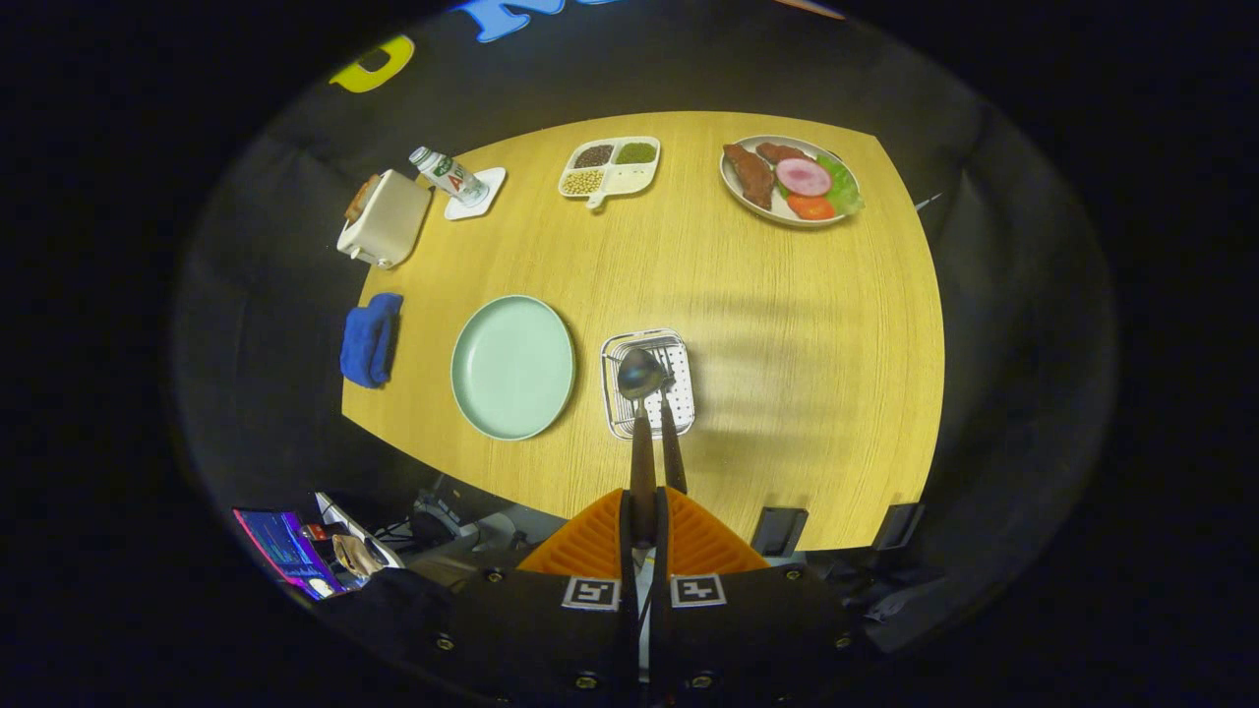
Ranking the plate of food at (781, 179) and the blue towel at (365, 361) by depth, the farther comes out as the blue towel.
